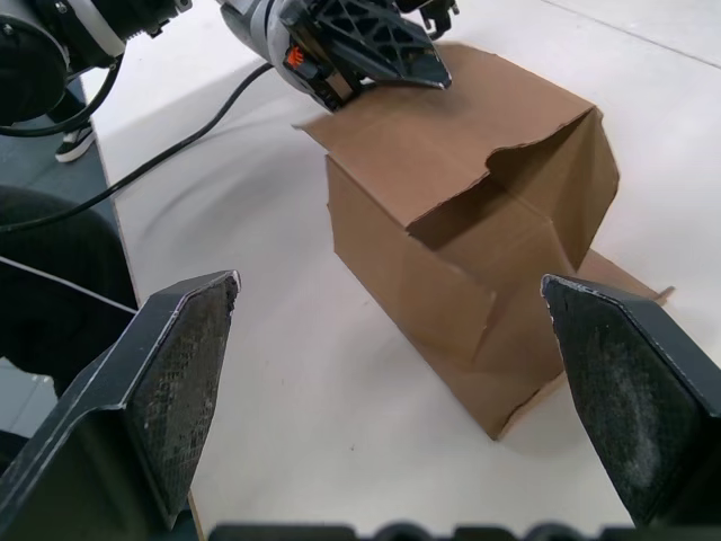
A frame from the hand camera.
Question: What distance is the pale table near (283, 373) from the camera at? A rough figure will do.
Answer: The pale table near (283, 373) sits about 21 cm away.

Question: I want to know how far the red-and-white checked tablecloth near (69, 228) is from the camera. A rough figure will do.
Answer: This photo doesn't show any red-and-white checked tablecloth.

